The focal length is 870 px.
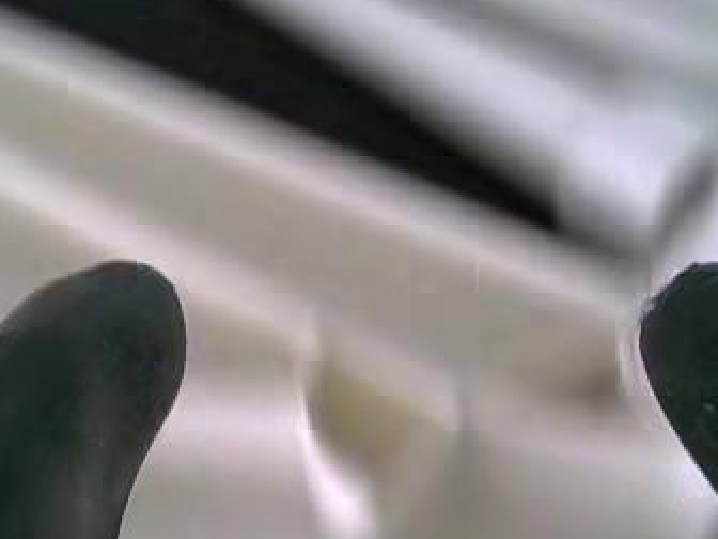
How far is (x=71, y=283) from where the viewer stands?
89mm

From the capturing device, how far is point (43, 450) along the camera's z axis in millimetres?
66

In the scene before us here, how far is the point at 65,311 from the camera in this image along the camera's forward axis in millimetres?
80

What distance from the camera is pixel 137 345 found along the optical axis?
0.089 meters

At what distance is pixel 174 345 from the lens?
101 mm
